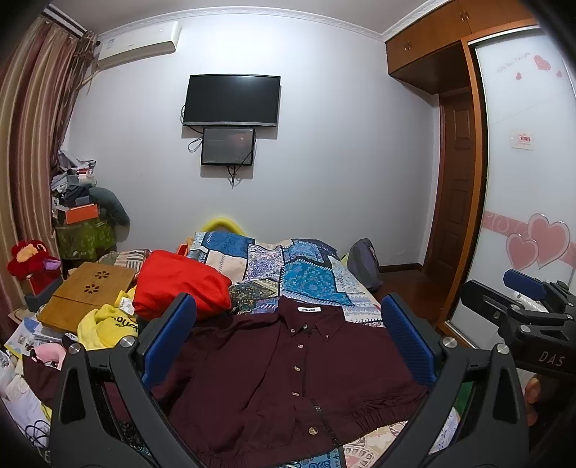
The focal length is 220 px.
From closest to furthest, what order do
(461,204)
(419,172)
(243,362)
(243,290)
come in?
(243,362) → (243,290) → (461,204) → (419,172)

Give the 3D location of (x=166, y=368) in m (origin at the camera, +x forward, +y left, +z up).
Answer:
(0.073, 0.054, -0.060)

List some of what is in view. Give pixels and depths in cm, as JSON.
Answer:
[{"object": "patchwork quilt", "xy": [310, 277], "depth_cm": 82.9}, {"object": "maroon button-up shirt", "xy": [288, 371], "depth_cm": 34.8}]

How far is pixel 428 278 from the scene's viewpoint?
1970 mm

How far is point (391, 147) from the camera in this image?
1.759 metres

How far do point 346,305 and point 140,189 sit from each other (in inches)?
65.67

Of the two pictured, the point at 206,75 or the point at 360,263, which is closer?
the point at 206,75

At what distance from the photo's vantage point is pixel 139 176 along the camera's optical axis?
1418 millimetres

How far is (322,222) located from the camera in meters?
1.822

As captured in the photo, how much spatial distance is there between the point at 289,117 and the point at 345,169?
2.041 ft

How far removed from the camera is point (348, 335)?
1.641 ft

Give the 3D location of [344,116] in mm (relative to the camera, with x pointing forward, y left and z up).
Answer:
(1612, -459, 959)

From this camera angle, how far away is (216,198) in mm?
1606

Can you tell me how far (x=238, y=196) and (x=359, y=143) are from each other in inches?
42.85

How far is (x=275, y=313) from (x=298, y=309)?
7.5 centimetres

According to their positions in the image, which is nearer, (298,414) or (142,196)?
(298,414)

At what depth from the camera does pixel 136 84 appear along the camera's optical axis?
1.186m

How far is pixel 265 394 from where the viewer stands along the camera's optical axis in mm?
276
